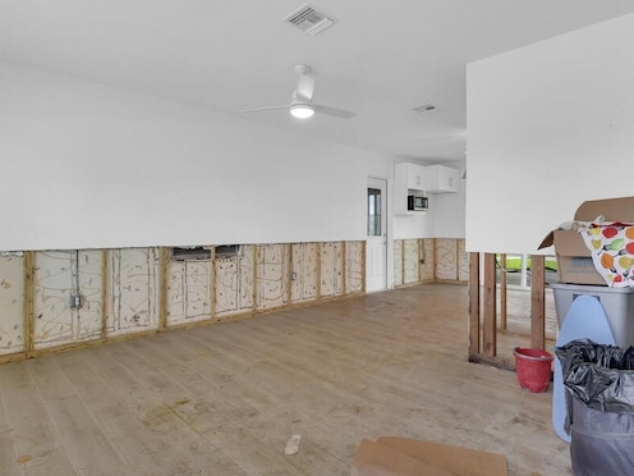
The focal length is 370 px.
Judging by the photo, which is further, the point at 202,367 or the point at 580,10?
the point at 202,367

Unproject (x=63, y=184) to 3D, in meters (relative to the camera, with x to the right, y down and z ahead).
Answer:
(-2.72, -0.58, 4.23)

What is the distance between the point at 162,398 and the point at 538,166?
3619 mm

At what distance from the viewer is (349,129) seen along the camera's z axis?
238 inches

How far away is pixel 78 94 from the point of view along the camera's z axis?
4.27 metres

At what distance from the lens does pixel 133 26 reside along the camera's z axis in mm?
3105

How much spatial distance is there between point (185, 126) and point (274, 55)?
2039 mm

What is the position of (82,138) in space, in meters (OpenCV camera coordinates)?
(-2.59, -1.11, 4.32)

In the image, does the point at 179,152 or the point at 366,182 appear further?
the point at 366,182

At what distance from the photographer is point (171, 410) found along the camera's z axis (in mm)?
2783

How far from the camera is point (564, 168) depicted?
2906mm

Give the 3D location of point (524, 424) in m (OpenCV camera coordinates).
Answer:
(1.37, 1.22, 2.34)

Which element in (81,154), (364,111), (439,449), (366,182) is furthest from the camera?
(366,182)

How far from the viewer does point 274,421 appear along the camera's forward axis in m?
2.56

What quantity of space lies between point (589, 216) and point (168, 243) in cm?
463

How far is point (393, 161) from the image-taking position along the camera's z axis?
800cm

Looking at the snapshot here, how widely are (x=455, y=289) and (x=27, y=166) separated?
7.20m

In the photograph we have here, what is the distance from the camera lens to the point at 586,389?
1.35 m

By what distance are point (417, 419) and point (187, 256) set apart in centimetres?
372

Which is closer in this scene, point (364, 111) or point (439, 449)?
point (439, 449)

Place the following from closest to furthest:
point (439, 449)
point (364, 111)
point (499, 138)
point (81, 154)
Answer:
point (439, 449) < point (499, 138) < point (81, 154) < point (364, 111)

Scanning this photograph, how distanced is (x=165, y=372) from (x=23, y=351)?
1689 millimetres

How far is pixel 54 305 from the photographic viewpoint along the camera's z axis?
13.8 ft
